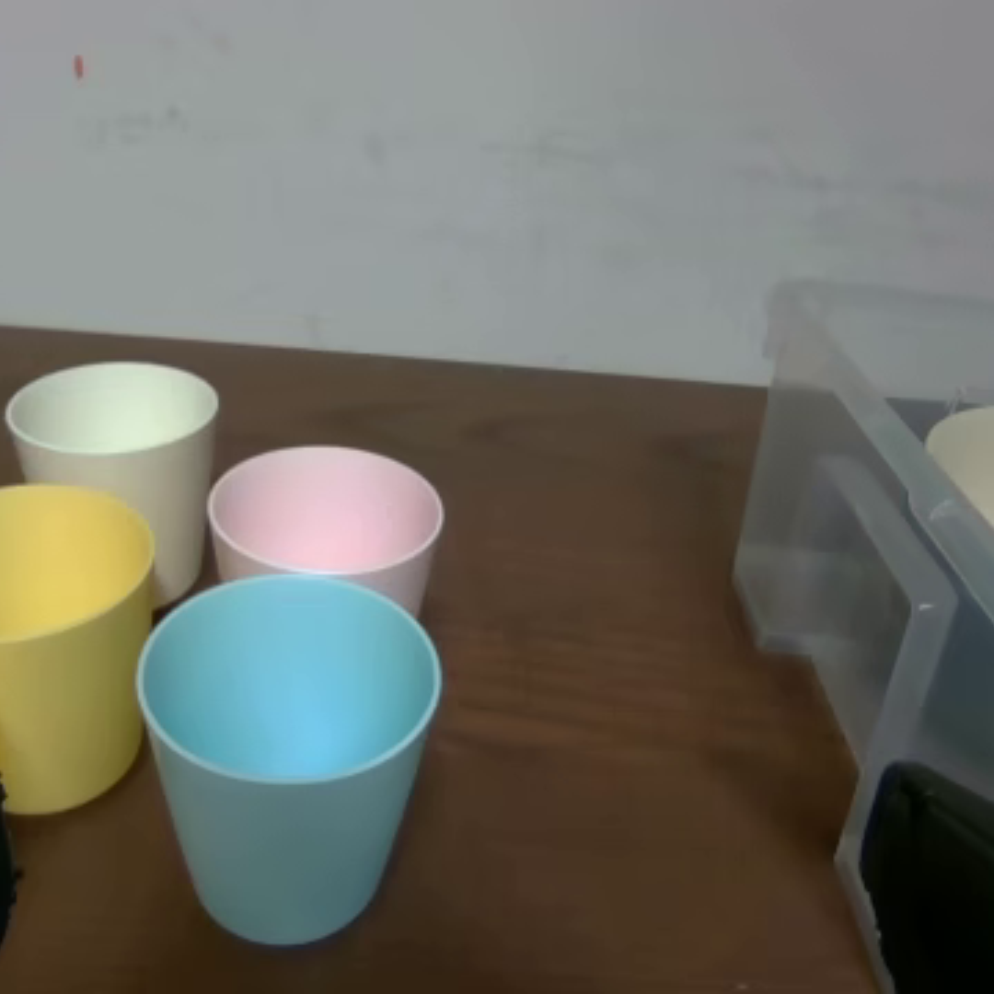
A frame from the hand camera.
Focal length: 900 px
(1) Suppose the planner mirrors the frame horizontally. Which side, left or right, holds the yellow cup at (12, 575)?
Solution: right
(2) Would tapping the blue cup at (288, 666) from the right move it closer to the middle of the image?
Solution: no
(3) From the camera's view, if the gripper moved a little rightward, would the space between it and the yellow cup at (12, 575) get smaller or larger?
Solution: larger
